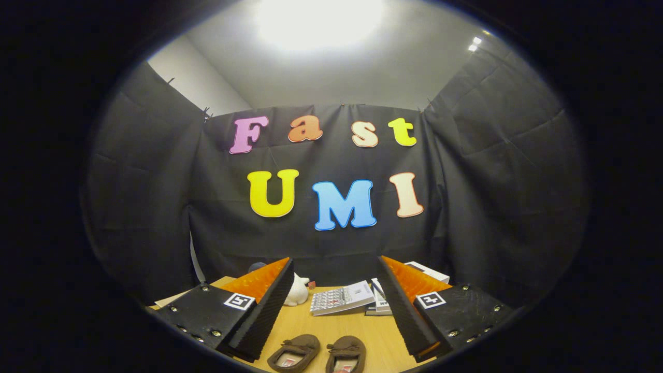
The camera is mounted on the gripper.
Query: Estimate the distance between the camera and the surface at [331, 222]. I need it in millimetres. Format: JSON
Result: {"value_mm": 958}
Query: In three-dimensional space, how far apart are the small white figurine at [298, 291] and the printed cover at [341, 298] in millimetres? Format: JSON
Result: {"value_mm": 182}
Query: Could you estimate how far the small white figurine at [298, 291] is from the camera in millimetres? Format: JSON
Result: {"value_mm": 574}
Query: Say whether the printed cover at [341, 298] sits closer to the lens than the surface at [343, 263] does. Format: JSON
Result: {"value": true}
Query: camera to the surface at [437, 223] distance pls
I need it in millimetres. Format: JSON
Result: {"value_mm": 939}
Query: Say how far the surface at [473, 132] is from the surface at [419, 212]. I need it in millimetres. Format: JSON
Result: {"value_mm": 669}
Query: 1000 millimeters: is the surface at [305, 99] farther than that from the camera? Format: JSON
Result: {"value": true}
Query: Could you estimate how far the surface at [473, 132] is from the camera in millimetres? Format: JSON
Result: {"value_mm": 677}
